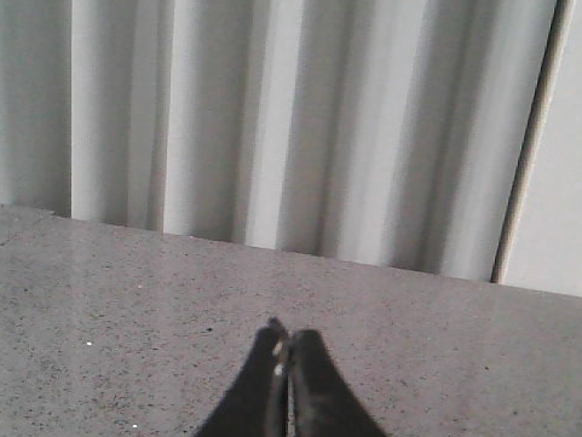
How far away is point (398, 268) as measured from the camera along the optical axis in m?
0.728

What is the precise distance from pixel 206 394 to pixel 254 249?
285 mm

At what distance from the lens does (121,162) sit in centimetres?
75.1

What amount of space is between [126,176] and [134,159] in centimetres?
2.6

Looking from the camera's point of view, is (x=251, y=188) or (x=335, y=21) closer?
(x=335, y=21)

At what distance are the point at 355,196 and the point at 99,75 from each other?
0.336 meters

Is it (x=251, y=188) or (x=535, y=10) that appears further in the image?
(x=251, y=188)

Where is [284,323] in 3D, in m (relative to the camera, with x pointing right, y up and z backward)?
(-0.006, -0.100, -0.562)

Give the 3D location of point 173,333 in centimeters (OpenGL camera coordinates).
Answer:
(-10.4, -10.1, -52.5)

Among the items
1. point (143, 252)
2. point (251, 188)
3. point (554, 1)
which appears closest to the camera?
point (554, 1)

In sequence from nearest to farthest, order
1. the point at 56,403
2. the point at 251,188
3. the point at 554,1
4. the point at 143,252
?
the point at 56,403 < the point at 554,1 < the point at 143,252 < the point at 251,188

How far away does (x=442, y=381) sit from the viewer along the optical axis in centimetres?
50.0

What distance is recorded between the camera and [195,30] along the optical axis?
66.3cm

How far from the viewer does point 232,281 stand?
633 mm

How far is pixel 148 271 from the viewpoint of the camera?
632 mm

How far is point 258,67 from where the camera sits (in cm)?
69.2

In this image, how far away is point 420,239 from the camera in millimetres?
730

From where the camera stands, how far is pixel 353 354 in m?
0.526

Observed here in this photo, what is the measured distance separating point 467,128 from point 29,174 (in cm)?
55.1

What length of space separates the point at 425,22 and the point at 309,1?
0.125 m

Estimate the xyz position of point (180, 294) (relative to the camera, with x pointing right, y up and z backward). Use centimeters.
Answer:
(-11.0, -7.6, -59.3)

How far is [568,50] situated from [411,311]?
1.023ft

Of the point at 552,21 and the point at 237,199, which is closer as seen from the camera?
the point at 552,21
